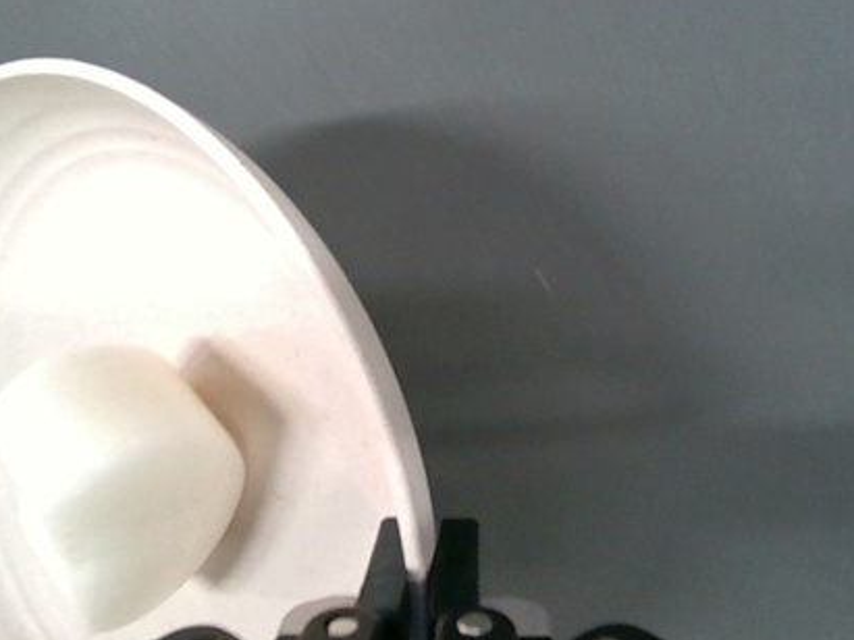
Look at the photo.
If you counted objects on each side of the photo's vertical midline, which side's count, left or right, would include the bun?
left

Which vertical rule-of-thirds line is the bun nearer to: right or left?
left

